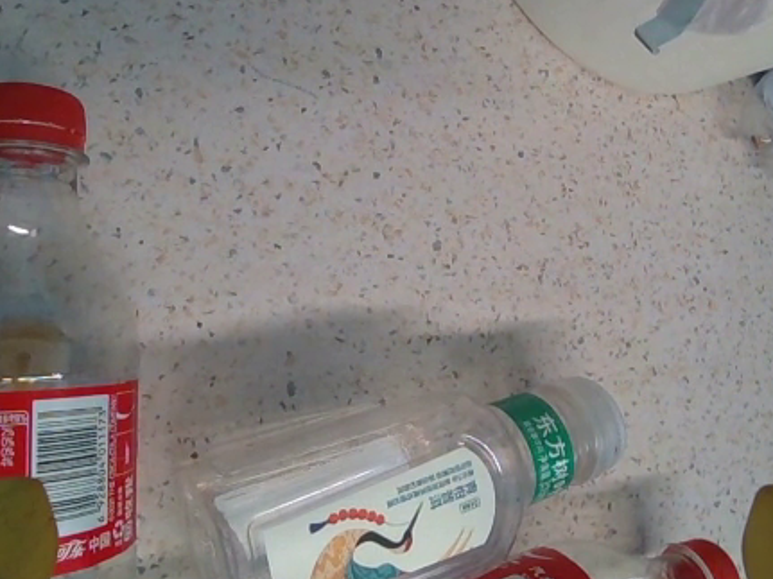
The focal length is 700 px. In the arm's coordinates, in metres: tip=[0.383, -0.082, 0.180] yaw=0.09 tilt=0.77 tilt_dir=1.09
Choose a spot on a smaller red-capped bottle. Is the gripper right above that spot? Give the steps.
Smaller red-capped bottle: pixel (11, 377)
Going straight down, the gripper lands at: (174, 427)
Offset right in the picture ~ -0.050 m
Offset up in the picture ~ 0.018 m
Picture right, in the arm's axes = (cos(yaw), sin(yaw)) = (cos(0.09), sin(0.09)) = (0.996, 0.090)
Picture up, in the arm's axes = (-sin(yaw), cos(yaw)) = (-0.090, 0.996)
Move = offset right * picture right + offset up * picture up = -0.050 * (0.996, 0.090) + 0.018 * (-0.090, 0.996) = (-0.051, 0.013) m
Target = tip + move = (0.383, -0.082) + (-0.051, 0.013) = (0.332, -0.069) m
Length of the move = sqrt((-0.051)**2 + 0.013**2) = 0.053 m
Lined up (within 0.02 m)? 0.053 >= 0.02, so no
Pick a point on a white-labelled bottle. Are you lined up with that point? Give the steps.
White-labelled bottle: pixel (329, 517)
Going straight down, the gripper lands at: (174, 427)
Offset right in the picture ~ 0.034 m
Offset up in the picture ~ -0.021 m
Picture right, in the arm's axes = (cos(yaw), sin(yaw)) = (cos(0.09), sin(0.09)) = (0.996, 0.090)
Picture up, in the arm's axes = (-sin(yaw), cos(yaw)) = (-0.090, 0.996)
Move = offset right * picture right + offset up * picture up = 0.034 * (0.996, 0.090) + (-0.021) * (-0.090, 0.996) = (0.036, -0.018) m
Target = tip + move = (0.383, -0.082) + (0.036, -0.018) = (0.419, -0.100) m
Length of the move = sqrt(0.036**2 + (-0.018)**2) = 0.040 m
Lined up (within 0.02 m)? 0.040 >= 0.02, so no
